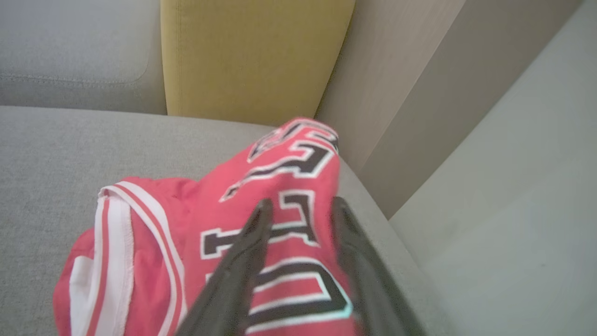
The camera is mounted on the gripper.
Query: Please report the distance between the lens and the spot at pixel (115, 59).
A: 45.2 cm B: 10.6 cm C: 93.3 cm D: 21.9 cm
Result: A: 45.2 cm
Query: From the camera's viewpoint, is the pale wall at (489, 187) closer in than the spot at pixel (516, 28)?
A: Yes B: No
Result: B: No
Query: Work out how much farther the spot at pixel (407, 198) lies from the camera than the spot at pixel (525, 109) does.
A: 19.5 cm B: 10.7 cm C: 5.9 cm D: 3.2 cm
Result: A: 19.5 cm
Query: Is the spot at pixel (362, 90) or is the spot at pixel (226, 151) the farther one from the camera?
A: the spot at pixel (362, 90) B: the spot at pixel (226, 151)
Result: A: the spot at pixel (362, 90)
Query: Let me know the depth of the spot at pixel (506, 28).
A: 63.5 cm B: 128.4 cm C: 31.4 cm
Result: C: 31.4 cm
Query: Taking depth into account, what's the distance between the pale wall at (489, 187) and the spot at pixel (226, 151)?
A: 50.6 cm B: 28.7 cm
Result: A: 50.6 cm
